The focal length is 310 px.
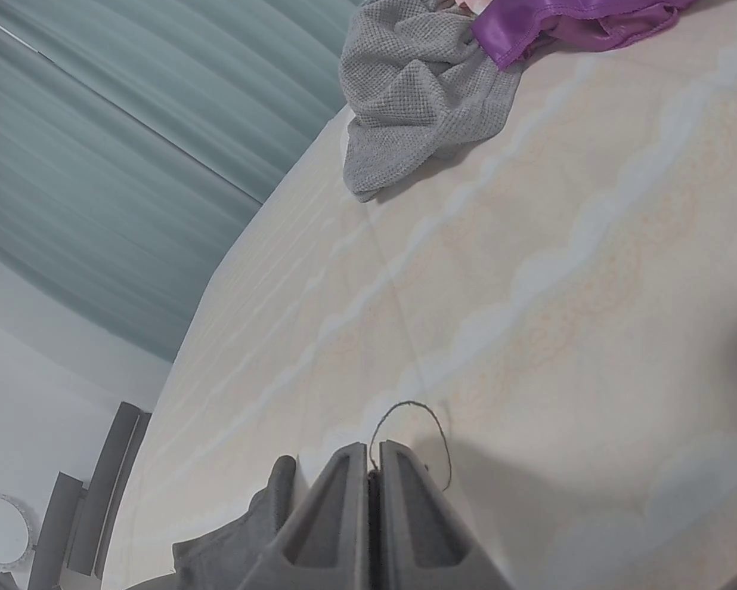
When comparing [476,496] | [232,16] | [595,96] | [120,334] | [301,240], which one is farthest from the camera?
[120,334]

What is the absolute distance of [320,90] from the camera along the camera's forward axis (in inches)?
46.93

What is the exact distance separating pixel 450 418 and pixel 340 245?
7.28 inches

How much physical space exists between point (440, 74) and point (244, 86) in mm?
1372

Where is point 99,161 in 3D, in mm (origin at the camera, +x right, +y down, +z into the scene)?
(-1453, -712, 1235)

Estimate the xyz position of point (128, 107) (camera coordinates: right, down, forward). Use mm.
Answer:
(-1164, -900, 1098)

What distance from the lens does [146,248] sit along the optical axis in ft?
5.274

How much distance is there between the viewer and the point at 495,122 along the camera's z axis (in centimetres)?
16.1

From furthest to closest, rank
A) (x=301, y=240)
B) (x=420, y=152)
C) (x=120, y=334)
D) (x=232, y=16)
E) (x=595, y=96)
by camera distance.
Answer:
(x=120, y=334), (x=232, y=16), (x=301, y=240), (x=420, y=152), (x=595, y=96)

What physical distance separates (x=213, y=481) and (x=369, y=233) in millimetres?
242

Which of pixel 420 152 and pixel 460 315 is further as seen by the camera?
pixel 420 152

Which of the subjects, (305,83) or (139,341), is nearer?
(305,83)

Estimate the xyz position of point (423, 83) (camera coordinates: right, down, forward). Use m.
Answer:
(0.036, -0.138, 0.175)

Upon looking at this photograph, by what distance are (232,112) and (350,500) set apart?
1.568 metres

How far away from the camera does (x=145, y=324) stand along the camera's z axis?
6.537 feet

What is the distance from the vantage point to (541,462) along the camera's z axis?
0.071 meters

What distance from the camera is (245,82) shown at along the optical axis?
3.710 ft

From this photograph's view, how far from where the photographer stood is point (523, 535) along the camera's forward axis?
0.064 metres

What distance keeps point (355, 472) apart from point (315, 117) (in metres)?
1.481

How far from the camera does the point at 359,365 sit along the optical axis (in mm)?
154

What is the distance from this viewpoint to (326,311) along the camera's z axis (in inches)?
8.46

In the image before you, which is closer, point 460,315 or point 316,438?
point 460,315

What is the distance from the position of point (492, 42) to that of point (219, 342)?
0.492 m
